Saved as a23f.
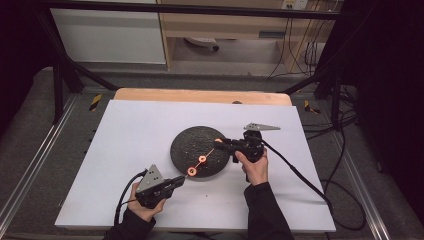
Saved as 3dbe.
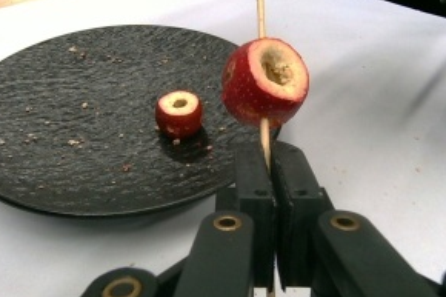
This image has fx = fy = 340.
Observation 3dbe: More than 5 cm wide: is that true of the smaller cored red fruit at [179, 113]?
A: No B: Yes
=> A
